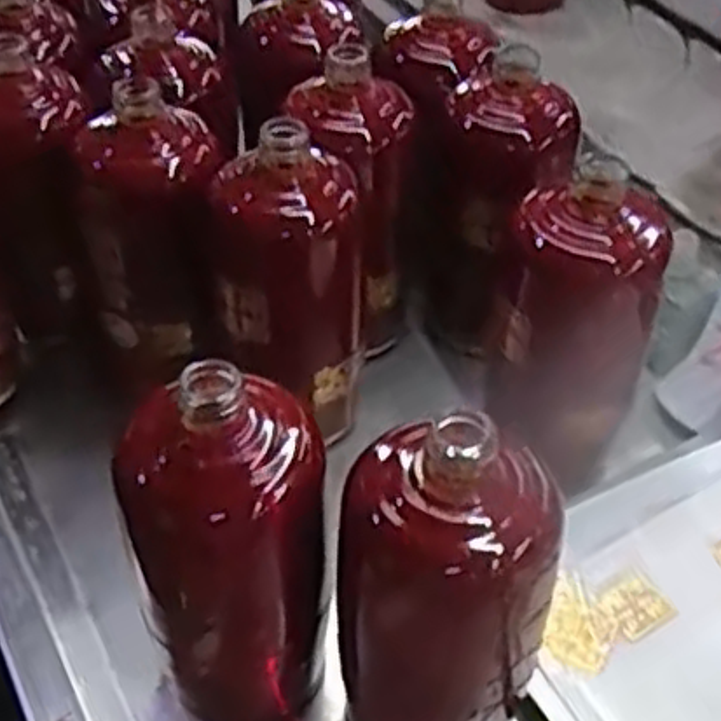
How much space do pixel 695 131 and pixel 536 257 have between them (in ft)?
1.205

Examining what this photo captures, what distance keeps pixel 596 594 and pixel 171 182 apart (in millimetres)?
305

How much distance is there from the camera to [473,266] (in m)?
0.598

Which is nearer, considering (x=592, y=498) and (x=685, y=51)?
(x=592, y=498)

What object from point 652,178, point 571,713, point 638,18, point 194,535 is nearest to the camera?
point 194,535

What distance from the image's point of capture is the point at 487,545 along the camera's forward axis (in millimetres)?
366

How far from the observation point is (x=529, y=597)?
0.383m

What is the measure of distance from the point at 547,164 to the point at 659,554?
8.73 inches

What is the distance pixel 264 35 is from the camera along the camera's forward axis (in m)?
0.678

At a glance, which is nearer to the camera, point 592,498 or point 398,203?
point 592,498

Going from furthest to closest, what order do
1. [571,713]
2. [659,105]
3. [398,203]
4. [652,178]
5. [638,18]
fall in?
[638,18] → [659,105] → [652,178] → [398,203] → [571,713]

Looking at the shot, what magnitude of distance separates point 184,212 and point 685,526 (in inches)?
12.37

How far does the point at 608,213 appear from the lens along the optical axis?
503 millimetres

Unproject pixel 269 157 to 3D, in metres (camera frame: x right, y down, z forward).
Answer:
(-0.045, -0.100, 0.521)

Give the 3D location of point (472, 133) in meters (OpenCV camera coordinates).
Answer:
(0.064, -0.129, 0.600)

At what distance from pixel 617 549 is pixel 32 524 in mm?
314

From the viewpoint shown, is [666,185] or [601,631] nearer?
[601,631]

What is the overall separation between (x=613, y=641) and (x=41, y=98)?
42.6 centimetres

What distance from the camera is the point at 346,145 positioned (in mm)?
590

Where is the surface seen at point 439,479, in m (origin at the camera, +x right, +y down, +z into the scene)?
(0.028, 0.042, 0.374)

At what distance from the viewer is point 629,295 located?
1.692 feet

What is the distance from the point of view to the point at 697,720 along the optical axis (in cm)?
48.9

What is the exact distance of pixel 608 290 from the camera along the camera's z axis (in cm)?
51.5
